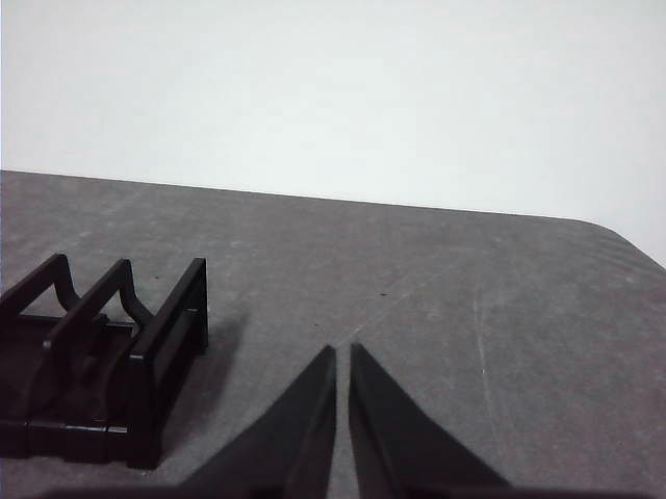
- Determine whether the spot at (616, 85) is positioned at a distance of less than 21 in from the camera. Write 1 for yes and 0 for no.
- 0
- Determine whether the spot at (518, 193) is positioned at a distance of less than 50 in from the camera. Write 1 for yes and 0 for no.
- 1
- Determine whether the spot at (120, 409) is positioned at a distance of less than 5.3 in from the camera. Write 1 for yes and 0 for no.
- 0
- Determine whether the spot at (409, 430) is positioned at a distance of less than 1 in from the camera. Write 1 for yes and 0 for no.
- 0
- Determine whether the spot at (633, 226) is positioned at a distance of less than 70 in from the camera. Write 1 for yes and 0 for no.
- 1
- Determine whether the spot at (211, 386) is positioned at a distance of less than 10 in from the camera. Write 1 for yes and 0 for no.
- 0
